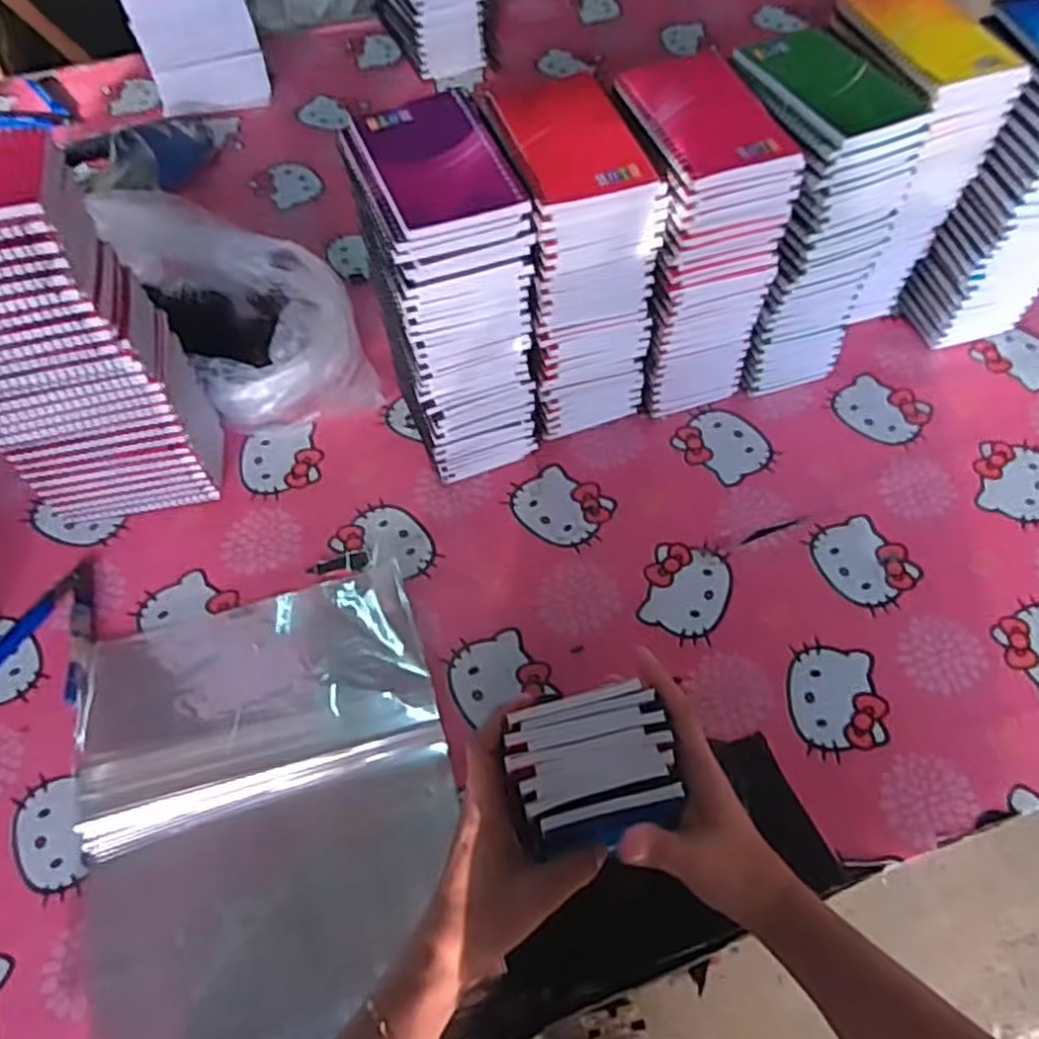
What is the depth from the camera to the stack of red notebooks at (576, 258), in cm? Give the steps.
Opposite edges: (565, 77), (625, 417)
Physical span across the line of sight ≈ 28.5 cm
Span in the image = √((625 - 565)² + (417 - 77)²) = 345 px
Focal length ≈ 750 px
Depth = focal length · physical span / span in the image = 750 · 28.5 / 345 = 62.0 cm
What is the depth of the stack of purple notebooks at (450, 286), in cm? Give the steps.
Opposite edges: (419, 98), (503, 467)
Physical span across the line of sight ≈ 30.8 cm
Span in the image = √((503 - 419)² + (467 - 98)²) = 378 px
Depth = focal length · physical span / span in the image = 750 · 30.8 / 378 = 61.1 cm
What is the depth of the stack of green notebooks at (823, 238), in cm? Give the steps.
Opposite edges: (807, 27), (821, 379)
Physical span across the line of sight ≈ 31.0 cm
Span in the image = √((821 - 807)² + (379 - 27)²) = 352 px
Depth = focal length · physical span / span in the image = 750 · 31.0 / 352 = 66.1 cm
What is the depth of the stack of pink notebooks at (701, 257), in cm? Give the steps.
Opposite edges: (703, 54), (733, 394)
Physical span across the line of sight ≈ 29.2 cm
Span in the image = √((733 - 703)² + (394 - 54)²) = 341 px
Depth = focal length · physical span / span in the image = 750 · 29.2 / 341 = 64.2 cm
